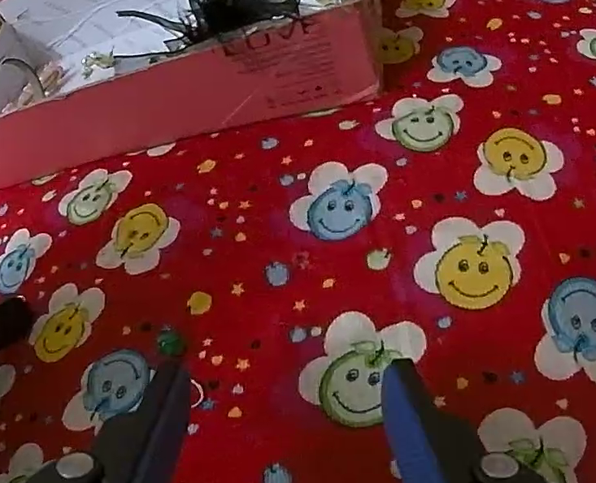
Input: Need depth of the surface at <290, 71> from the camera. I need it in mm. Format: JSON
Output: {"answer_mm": 212}
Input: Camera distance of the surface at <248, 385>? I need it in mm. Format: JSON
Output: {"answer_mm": 155}
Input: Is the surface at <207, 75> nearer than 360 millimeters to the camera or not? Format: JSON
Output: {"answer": true}
